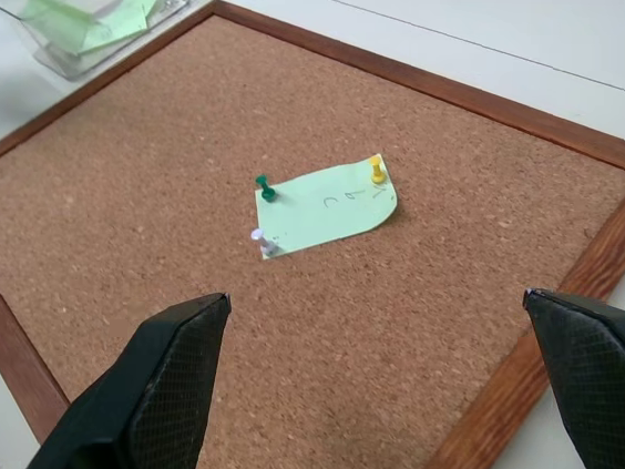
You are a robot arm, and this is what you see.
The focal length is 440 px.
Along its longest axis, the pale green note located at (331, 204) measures 0.075 meters.
